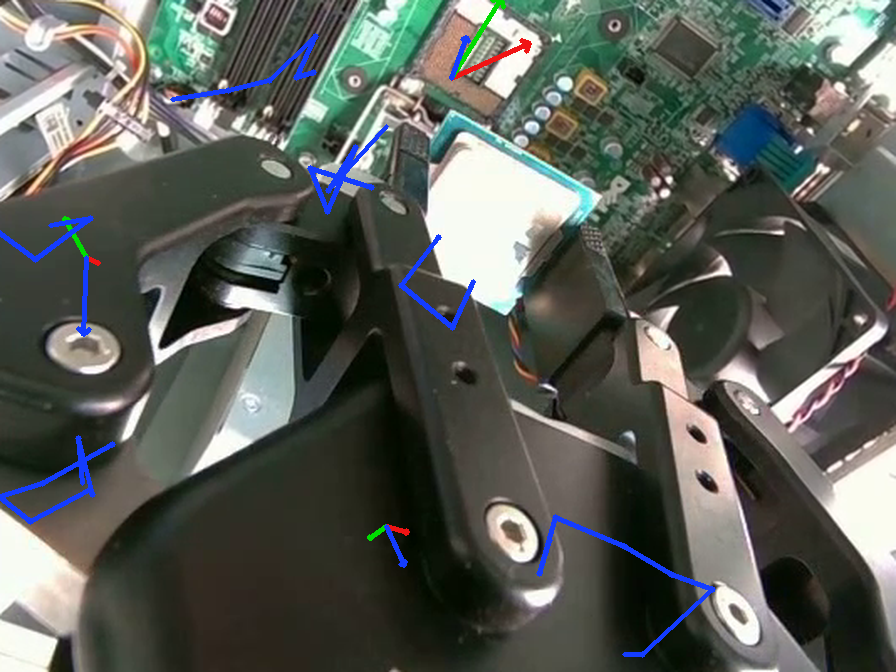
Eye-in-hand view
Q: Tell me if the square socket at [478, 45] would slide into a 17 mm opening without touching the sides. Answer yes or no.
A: no
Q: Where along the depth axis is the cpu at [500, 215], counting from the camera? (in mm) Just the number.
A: 144
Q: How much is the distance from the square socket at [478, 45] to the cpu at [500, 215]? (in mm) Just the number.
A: 142
